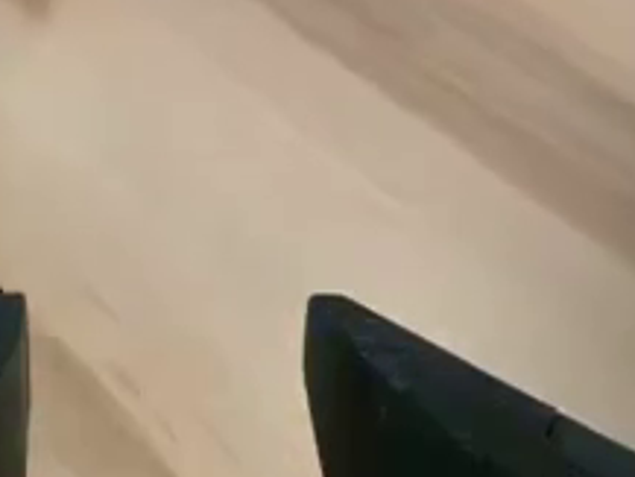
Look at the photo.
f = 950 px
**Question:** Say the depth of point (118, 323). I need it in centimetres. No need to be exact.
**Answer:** ~26 centimetres.

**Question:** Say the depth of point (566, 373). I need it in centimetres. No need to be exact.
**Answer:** ~22 centimetres.

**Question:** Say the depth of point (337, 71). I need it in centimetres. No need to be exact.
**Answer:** ~24 centimetres.

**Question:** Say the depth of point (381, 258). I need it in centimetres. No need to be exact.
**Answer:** ~24 centimetres.

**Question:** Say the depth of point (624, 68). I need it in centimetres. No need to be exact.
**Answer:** ~22 centimetres.

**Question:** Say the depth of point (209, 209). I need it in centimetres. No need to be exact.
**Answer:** ~25 centimetres.

